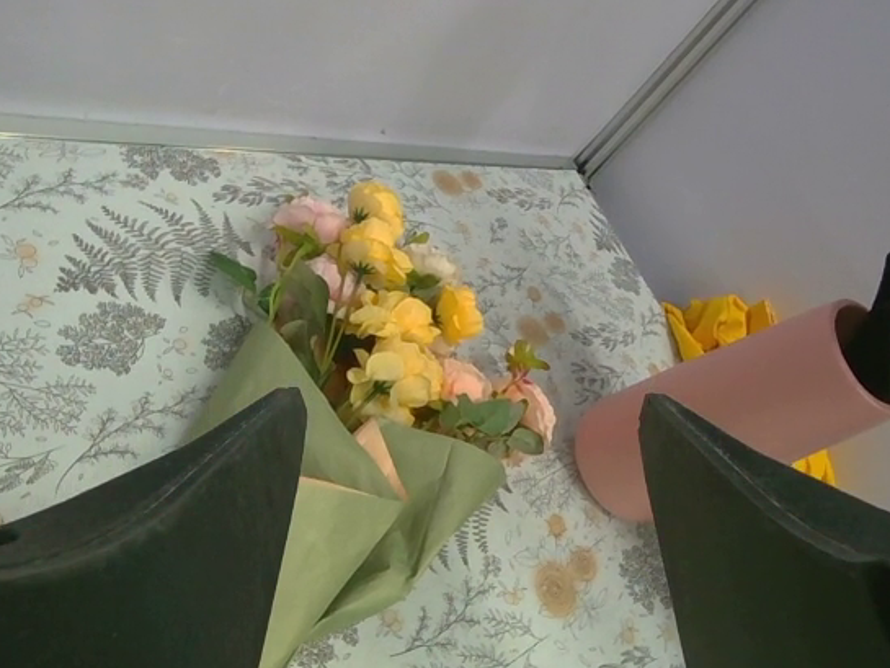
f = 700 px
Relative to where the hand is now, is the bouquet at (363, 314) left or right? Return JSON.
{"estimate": "left"}

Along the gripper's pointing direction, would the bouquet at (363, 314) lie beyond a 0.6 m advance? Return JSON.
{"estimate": false}

